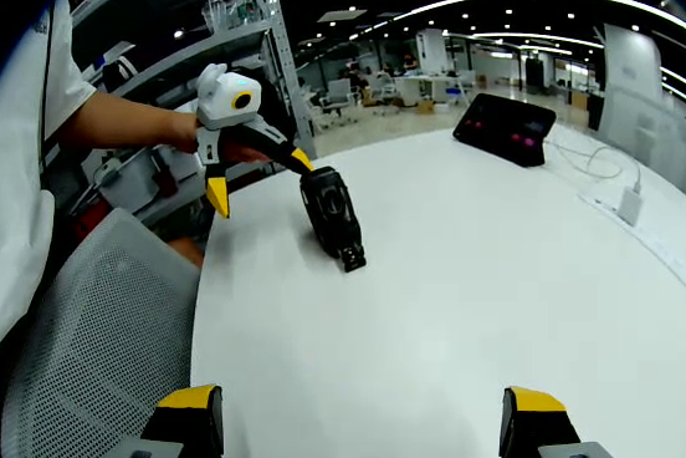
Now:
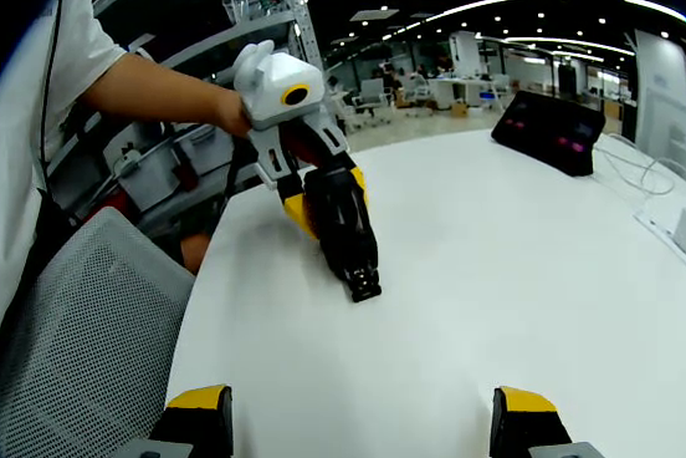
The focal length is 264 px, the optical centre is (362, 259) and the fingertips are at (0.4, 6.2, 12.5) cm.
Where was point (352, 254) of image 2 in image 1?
[342, 237]
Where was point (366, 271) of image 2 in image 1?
[354, 248]
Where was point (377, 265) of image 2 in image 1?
[361, 243]
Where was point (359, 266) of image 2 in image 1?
[348, 246]
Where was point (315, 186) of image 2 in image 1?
[310, 184]
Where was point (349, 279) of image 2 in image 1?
[341, 255]
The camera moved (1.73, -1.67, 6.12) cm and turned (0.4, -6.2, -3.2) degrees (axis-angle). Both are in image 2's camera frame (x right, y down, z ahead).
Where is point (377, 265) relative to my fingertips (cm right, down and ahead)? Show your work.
Same point in image 1: (361, 243)
Lens distortion: too large to triangulate
Depth by eye ≈ 21.9 cm
Right of the camera = (x - centre x) × depth / focal length = (377 - 362) × 21.9 / 264 = 1.2 cm
Down from the camera = (y - centre y) × depth / focal length = (265 - 259) × 21.9 / 264 = 0.5 cm
From the fingertips = (right, down, depth) - fingertips = (1.2, 0.5, 21.9) - (0.4, 6.2, 12.5) = (0.8, -5.7, 9.4) cm
Between the fingers? no
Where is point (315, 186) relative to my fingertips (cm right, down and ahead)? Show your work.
Same point in image 1: (310, 184)
Lens distortion: small
With the camera's turn undone = (310, 184) rotated by (-0.4, 6.2, 3.2) degrees = (343, 185)
Shift in x = 343 - 315 = 28 px
Pixels from centre = 343 - 362 = -19 px
Depth = (focal length × move right - pixels from centre × move ahead) / shift = (264 × 1.73 - (-19) × 6.12) / 28 = (456.72 - (-116.28)) / 28 = 573 / 28 = 20.5 cm
Right of the camera ≈ -3.8 cm
Down from the camera ≈ -5.9 cm
From the fingertips = (right, down, depth) - fingertips = (-3.8, -5.9, 20.5) - (0.4, 6.2, 12.5) = (-4.2, -12.1, 8.0) cm
Between the fingers? no
